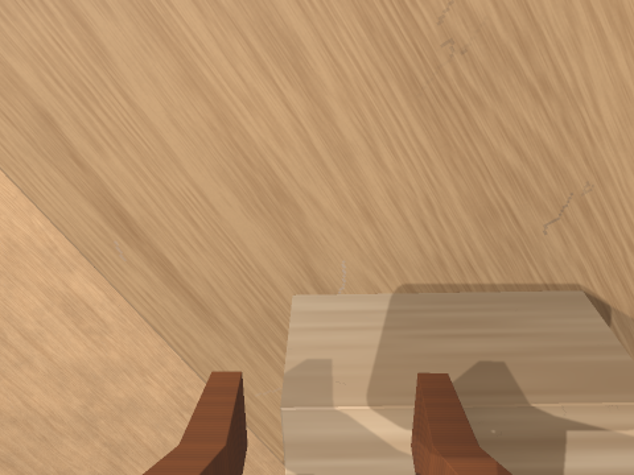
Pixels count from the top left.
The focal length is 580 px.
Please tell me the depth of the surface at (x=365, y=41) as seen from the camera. 13.1 centimetres
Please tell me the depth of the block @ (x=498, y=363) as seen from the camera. 13.3 centimetres
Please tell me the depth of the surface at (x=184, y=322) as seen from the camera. 16.7 centimetres
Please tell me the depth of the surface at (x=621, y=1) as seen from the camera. 12.6 centimetres
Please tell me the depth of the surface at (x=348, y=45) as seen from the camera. 13.1 centimetres
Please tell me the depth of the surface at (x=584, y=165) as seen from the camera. 14.3 centimetres
